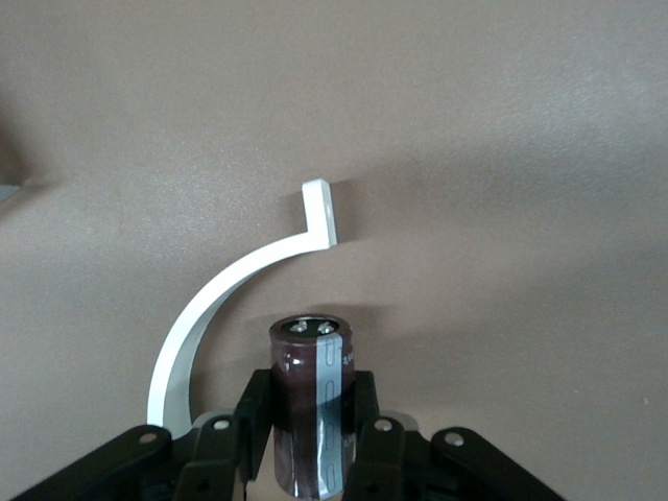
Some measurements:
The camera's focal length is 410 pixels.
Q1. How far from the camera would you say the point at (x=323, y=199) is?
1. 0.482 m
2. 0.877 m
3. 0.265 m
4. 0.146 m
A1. 4.

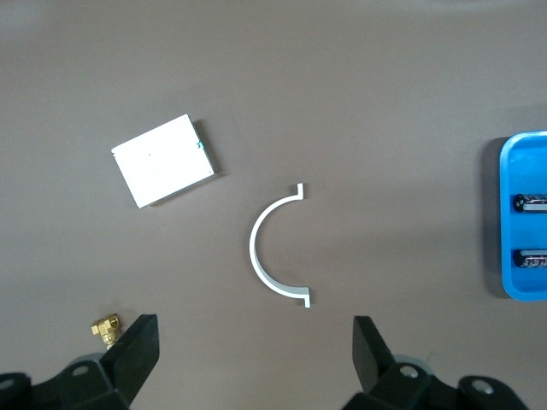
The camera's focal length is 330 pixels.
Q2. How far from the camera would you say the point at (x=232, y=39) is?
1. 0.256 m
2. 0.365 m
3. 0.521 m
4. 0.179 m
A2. 3.

